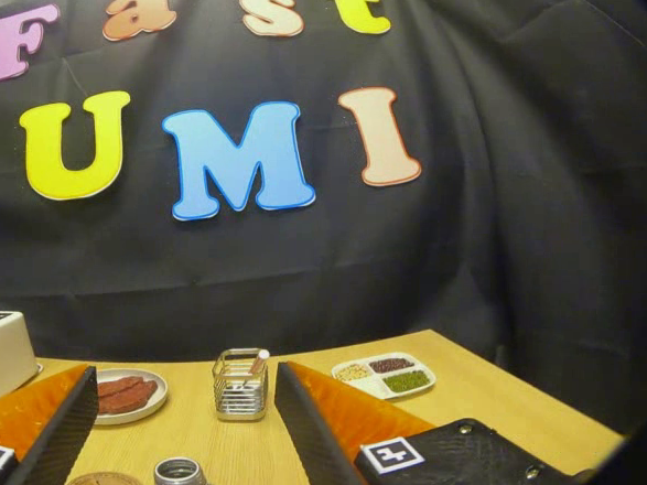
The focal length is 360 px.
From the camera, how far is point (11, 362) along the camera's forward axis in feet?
1.331

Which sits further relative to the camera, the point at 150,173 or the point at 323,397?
the point at 150,173

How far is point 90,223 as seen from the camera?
660 mm

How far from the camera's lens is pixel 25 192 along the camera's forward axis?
61.0 cm

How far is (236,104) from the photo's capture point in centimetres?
75.1

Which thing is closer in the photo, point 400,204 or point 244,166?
point 244,166

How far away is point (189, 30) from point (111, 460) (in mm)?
1010

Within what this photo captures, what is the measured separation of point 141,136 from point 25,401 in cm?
75.7

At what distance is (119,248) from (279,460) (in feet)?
1.952

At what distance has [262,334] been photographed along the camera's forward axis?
2.519 feet

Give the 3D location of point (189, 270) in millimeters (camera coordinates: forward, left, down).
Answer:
(721, 280, 70)

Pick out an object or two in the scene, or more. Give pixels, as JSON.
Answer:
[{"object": "clear ribbed cup", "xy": [240, 385]}, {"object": "wooden table", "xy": [493, 401]}]

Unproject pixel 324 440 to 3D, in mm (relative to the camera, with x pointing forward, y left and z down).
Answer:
(93, -6, 66)

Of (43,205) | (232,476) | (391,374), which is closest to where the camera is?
(232,476)

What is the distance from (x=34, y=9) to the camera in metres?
0.585

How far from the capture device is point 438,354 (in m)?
0.626

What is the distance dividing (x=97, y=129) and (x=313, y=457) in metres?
0.836

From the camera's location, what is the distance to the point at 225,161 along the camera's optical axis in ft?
2.430
